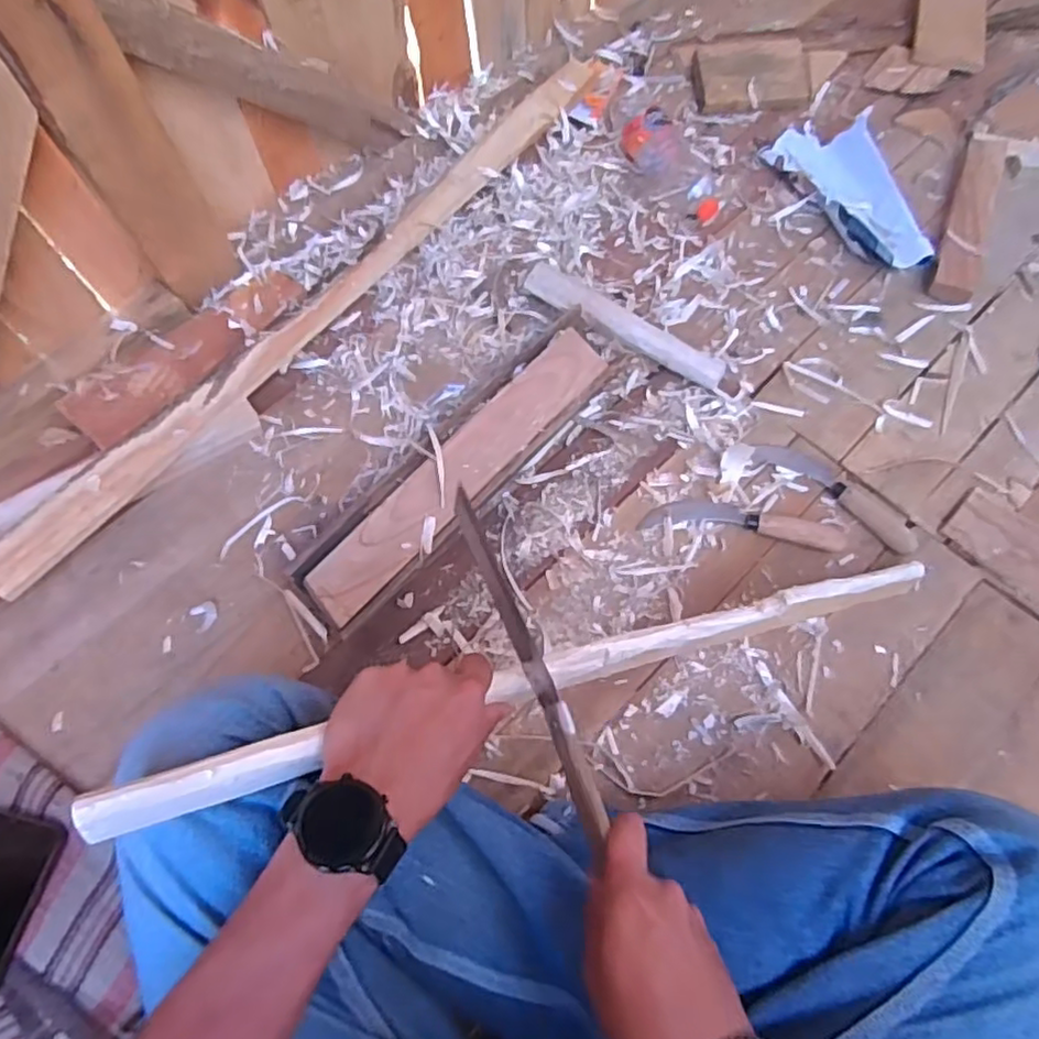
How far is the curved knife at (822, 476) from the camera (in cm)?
75.2
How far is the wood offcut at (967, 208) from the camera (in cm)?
91.4
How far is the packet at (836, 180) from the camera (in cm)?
91.6
